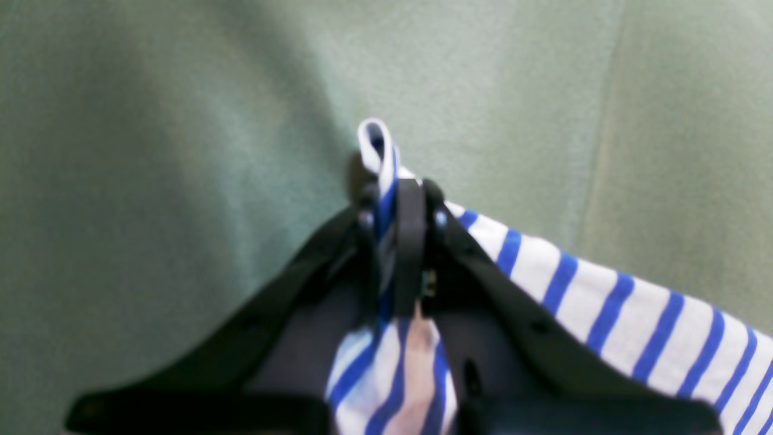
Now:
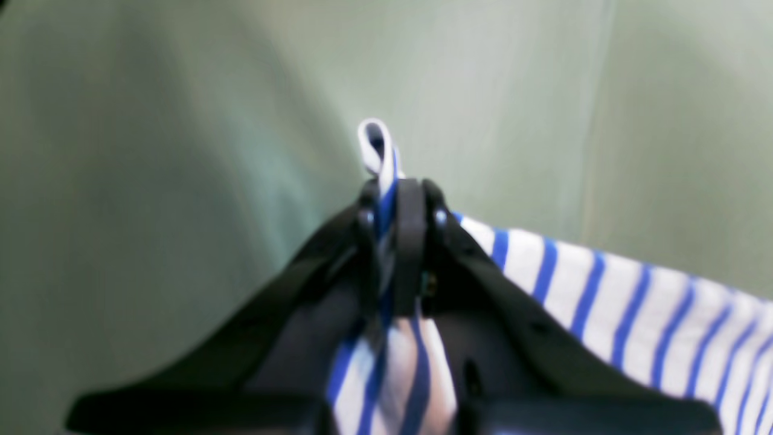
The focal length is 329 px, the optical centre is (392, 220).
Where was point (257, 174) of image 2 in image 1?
[205, 95]
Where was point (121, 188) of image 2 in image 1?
[34, 107]
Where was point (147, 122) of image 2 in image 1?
[67, 25]
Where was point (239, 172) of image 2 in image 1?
[182, 91]
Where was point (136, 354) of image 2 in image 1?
[53, 312]
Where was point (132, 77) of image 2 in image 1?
out of view
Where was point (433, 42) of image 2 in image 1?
out of view
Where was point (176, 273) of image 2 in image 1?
[101, 215]
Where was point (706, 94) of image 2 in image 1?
[759, 22]
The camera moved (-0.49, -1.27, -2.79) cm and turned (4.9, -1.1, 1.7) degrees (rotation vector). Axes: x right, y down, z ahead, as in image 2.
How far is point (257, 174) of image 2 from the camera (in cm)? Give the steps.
Same point in image 1: (205, 95)
Lens distortion: small
Without the rotation = (205, 95) rotated by (-4.9, 1.1, -1.7) degrees = (215, 133)
Disparity in x = 215 - 257 = -42 px
Pixels from centre = 215 - 392 = -177 px
Depth = (focal length * move right - pixels from centre * move ahead) / disparity = (329 * (-0.49) - (-177) * (-2.79)) / (-42) = (-161.21 - 493.83) / (-42) = -655.04 / (-42) = 15.6 cm
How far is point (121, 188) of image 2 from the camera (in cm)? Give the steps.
Same point in image 1: (34, 107)
Lens distortion: too large to triangulate
Estimated depth ~ 15.3 cm
